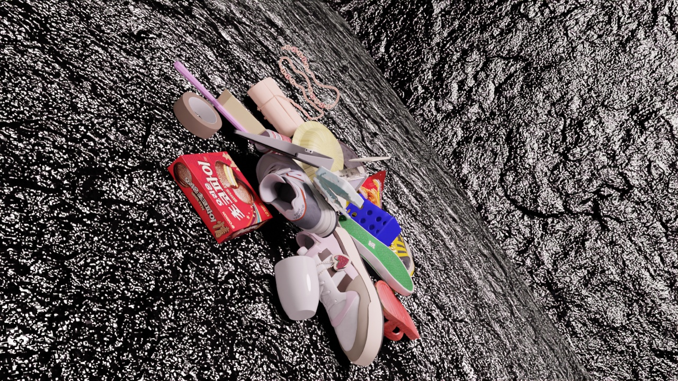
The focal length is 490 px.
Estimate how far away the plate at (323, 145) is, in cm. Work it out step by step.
Edges: (316, 121), (332, 171)
Actual size across the line of sight ≈ 12.8 cm
Size in the image = √((332 − 316)² + (171 − 121)²) = 52 px
Depth = focal length × actual size ÷ size in the image = 490 × 12.8 ÷ 52 = 120.6 cm
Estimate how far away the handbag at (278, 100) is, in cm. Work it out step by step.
Edges: (280, 48), (336, 105)
Actual size across the line of sight ≈ 20.0 cm
Size in the image = √((336 − 280)² + (105 − 48)²) = 80 px
Depth = focal length × actual size ÷ size in the image = 490 × 20.0 ÷ 80 = 122.5 cm
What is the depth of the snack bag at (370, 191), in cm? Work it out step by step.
Edges: (379, 171), (379, 207)
Actual size across the line of sight ≈ 10.1 cm
Size in the image = 207 − 171 = 36 px
Depth = focal length × actual size ÷ size in the image = 490 × 10.1 ÷ 36 = 137.5 cm
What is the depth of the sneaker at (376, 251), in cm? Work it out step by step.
Edges: (341, 216), (411, 294)
Actual size across the line of sight ≈ 23.0 cm
Size in the image = √((411 − 341)² + (294 − 216)²) = 105 px
Depth = focal length × actual size ÷ size in the image = 490 × 23.0 ÷ 105 = 107.3 cm
